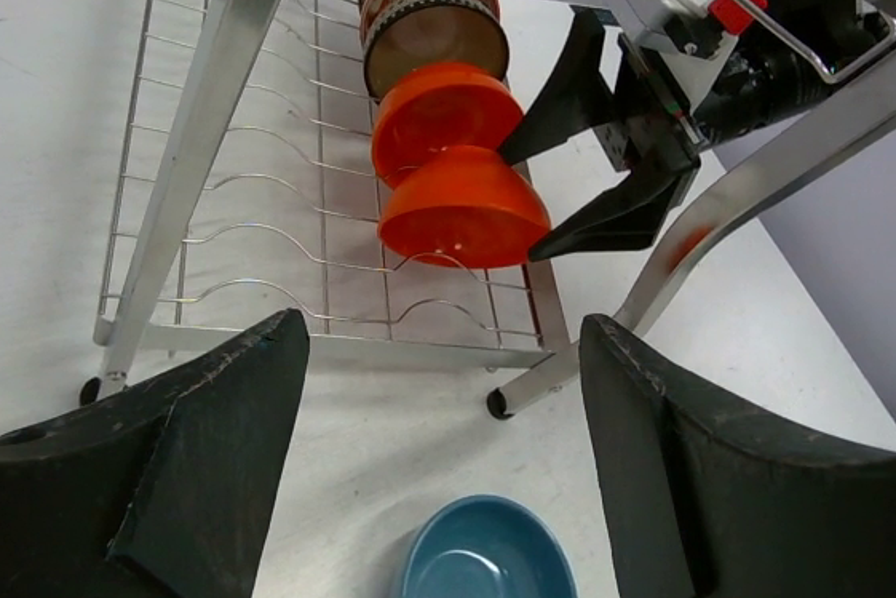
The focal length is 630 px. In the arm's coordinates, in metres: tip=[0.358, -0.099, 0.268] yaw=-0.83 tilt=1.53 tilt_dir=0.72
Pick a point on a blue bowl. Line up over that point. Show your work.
Blue bowl: at (486, 571)
Where the gripper would land: (209, 539)
Error right in the picture ≈ 0.168 m
Error up in the picture ≈ 0.001 m
Picture right, in the arm's axes = (cos(yaw), sin(yaw)) = (cos(-0.83), sin(-0.83)) = (0.675, -0.738)
Picture up, in the arm's axes = (-sin(yaw), cos(yaw)) = (0.738, 0.675)
Move = error right × picture right + error up × picture up = 0.168 × (0.675, -0.738) + 0.001 × (0.738, 0.675) = (0.114, -0.123) m
Target = tip + move = (0.358, -0.099) + (0.114, -0.123) = (0.472, -0.222) m
Length of the move = √(0.114² + (-0.123)²) = 0.168 m
Lined up before the move (within 0.02 m)? 0.168 ≥ 0.02, so no
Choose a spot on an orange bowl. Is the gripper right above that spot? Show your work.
Orange bowl: at (465, 210)
Where the gripper would land: (209, 539)
Error right in the picture ≈ 0.089 m
Error up in the picture ≈ 0.184 m
Picture right, in the arm's axes = (cos(yaw), sin(yaw)) = (cos(-0.83), sin(-0.83)) = (0.675, -0.738)
Picture up, in the arm's axes = (-sin(yaw), cos(yaw)) = (0.738, 0.675)
Move = error right × picture right + error up × picture up = 0.089 × (0.675, -0.738) + 0.184 × (0.738, 0.675) = (0.196, 0.059) m
Target = tip + move = (0.358, -0.099) + (0.196, 0.059) = (0.554, -0.040) m
Length of the move = √(0.196² + 0.059²) = 0.205 m
Lined up (within 0.02 m)? 0.205 ≥ 0.02, so no
